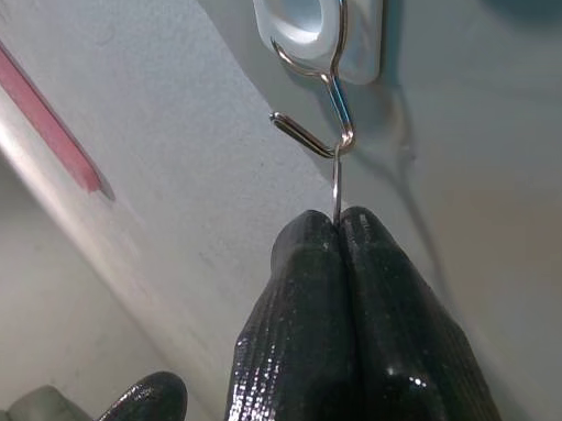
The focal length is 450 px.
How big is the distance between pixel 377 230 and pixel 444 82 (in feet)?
0.14

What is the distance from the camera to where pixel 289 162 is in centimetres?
18.4

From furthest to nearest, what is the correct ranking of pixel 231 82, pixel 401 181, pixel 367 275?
pixel 231 82, pixel 401 181, pixel 367 275

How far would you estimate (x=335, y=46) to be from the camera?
0.11 meters

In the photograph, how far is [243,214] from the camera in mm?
264

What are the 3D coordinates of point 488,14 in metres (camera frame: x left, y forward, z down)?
(-0.040, 0.082, -0.037)

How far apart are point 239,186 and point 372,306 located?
0.18 m

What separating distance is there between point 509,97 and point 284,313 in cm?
6.5

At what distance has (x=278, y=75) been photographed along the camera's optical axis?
0.491ft

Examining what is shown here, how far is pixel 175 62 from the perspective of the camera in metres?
0.21

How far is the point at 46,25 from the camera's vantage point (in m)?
0.33

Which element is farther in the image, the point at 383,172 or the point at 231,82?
the point at 231,82

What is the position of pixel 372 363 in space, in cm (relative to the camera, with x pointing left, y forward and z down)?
(-1.2, 6.0, 2.1)

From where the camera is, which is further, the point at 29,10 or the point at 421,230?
the point at 29,10

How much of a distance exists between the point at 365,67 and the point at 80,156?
0.50 m

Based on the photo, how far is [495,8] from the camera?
8.0cm

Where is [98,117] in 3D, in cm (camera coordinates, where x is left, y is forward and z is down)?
(15.0, 37.3, -7.7)

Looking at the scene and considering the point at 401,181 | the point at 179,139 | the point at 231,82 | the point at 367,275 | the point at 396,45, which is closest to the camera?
the point at 367,275

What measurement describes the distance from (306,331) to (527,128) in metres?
0.06

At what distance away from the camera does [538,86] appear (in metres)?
0.08

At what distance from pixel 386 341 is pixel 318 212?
39 millimetres

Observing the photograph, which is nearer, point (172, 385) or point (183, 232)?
point (172, 385)

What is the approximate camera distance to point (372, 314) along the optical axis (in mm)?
64
